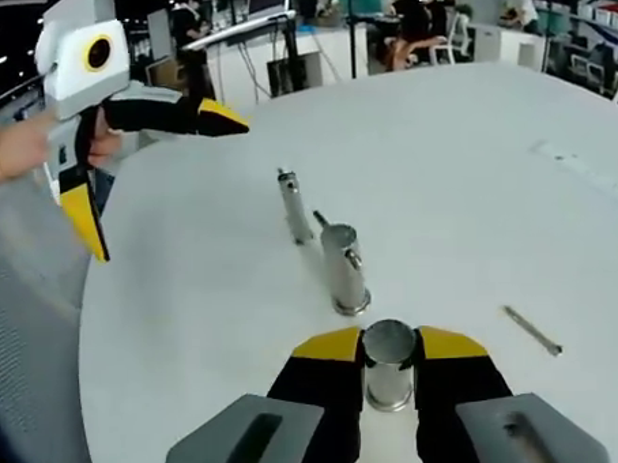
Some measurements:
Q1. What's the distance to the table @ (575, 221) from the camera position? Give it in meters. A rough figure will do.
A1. roughly 0.19 meters

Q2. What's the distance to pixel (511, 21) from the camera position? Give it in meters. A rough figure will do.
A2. roughly 2.36 meters

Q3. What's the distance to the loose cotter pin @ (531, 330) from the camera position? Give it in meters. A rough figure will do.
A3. roughly 0.14 meters

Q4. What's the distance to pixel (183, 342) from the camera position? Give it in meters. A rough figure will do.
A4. roughly 0.19 meters

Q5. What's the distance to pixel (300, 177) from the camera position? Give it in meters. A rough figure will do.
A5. roughly 0.32 meters

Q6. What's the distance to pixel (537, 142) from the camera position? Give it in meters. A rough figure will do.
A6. roughly 0.29 meters

